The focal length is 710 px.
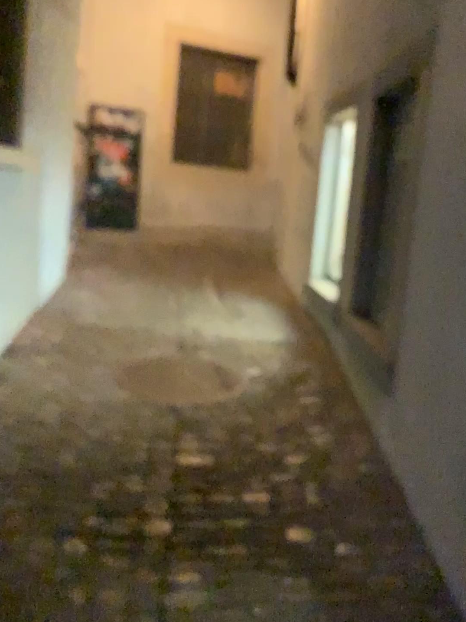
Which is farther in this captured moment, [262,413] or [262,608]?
[262,413]

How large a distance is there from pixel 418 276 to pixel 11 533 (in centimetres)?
165

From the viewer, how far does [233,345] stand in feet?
14.6

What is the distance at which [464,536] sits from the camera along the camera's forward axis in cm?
195

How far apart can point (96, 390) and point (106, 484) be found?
980 millimetres

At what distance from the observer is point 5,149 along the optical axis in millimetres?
3421

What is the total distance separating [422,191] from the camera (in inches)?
105

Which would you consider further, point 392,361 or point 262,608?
point 392,361

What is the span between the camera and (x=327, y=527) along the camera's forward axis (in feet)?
7.83

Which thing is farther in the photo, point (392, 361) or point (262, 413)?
point (262, 413)

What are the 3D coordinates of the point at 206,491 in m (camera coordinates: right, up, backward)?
(-0.09, -0.65, -2.60)

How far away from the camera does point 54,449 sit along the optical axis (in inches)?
111

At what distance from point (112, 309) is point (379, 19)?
254 centimetres

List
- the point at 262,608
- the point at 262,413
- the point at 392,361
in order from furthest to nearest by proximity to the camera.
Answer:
the point at 262,413
the point at 392,361
the point at 262,608

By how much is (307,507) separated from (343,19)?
3386mm

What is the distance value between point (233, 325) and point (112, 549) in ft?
9.10

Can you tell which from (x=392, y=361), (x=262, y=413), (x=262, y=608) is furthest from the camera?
(x=262, y=413)

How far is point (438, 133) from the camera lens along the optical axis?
2.49 meters

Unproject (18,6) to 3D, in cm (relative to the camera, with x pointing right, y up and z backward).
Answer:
(-118, 168, -393)

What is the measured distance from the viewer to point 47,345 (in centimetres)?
405

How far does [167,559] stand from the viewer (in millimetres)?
2158

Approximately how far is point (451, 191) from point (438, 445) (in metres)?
0.82

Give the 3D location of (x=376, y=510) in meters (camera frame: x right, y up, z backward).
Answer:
(0.51, -0.70, -2.50)
